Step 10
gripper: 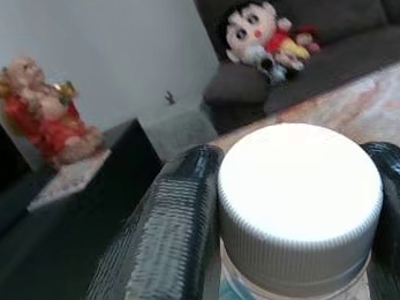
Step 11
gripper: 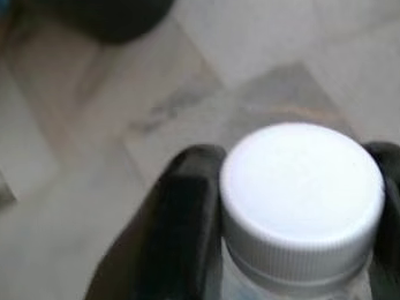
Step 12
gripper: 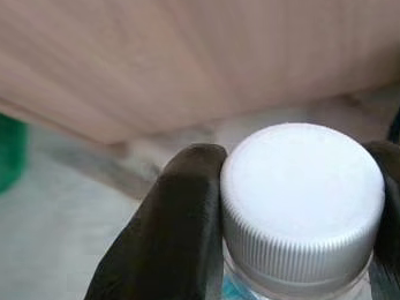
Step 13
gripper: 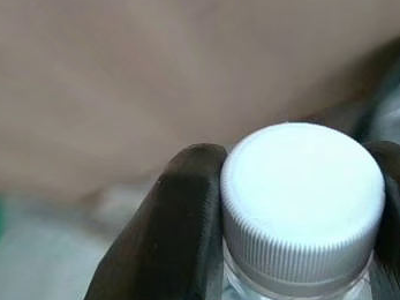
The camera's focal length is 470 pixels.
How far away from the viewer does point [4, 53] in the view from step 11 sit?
around 98.6 cm

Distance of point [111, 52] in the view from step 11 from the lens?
around 90.1 cm

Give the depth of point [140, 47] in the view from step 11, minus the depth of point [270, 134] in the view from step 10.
78.6 cm

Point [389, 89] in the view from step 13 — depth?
around 44.6 cm

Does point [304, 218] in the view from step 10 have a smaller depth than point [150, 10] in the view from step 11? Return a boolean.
true

